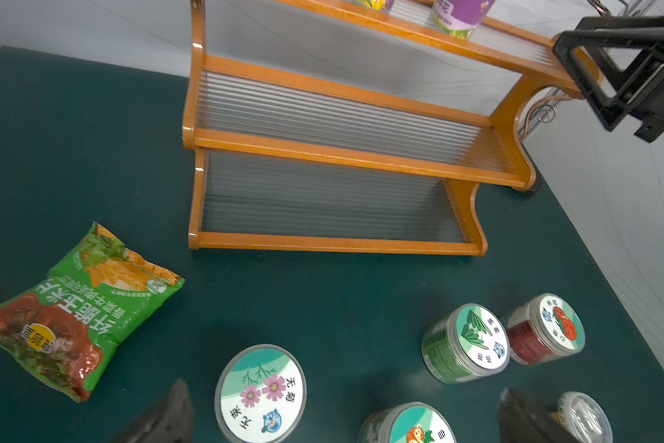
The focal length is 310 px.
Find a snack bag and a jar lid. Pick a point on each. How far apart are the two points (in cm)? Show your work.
Snack bag: pixel (63, 326), depth ≈ 30.3 cm
Jar lid: pixel (260, 390), depth ≈ 28.9 cm
Difference across the image ≈ 20.2 cm
Depth difference = 30.3 - 28.9 = 1.4 cm
Total distance = √(difference across the image² + depth difference²) = √(20.2² + 1.4²) = 20.2 cm
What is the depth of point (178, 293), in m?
0.391
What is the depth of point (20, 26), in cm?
49.8
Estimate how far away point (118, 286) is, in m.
0.335
